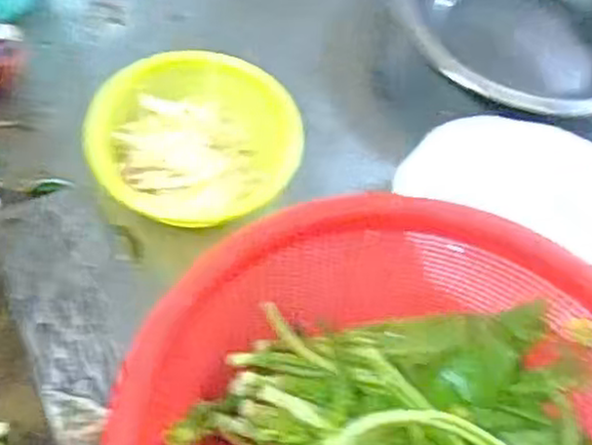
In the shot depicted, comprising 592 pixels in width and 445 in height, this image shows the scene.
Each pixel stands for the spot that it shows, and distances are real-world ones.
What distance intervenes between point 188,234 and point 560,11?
464 mm

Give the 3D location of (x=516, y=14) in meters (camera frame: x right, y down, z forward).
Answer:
(0.235, -0.227, 0.829)

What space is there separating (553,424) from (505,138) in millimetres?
682

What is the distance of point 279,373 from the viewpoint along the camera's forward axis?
1.809ft

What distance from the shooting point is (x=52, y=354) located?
52.9cm

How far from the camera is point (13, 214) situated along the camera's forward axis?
0.589 m

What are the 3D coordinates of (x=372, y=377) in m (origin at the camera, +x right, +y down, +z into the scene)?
(0.054, 0.113, 0.552)

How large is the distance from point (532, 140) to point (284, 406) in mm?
740

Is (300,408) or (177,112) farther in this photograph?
(177,112)

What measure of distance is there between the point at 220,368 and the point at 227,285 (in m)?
0.063

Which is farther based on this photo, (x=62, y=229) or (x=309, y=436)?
(x=62, y=229)

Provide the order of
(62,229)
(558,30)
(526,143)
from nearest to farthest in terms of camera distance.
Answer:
(62,229) → (558,30) → (526,143)

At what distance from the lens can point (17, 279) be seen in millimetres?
556

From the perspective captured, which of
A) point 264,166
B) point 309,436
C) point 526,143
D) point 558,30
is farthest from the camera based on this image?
point 526,143

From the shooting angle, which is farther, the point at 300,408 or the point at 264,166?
the point at 264,166

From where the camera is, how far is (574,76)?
0.823 metres

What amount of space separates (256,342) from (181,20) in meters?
0.422

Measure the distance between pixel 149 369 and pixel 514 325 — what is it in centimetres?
26.5

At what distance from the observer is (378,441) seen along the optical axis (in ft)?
1.760

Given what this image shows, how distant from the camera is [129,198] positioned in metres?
0.610

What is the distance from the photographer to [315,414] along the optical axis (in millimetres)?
548

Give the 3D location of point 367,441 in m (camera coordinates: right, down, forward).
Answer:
(0.048, 0.155, 0.536)

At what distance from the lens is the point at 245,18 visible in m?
0.830
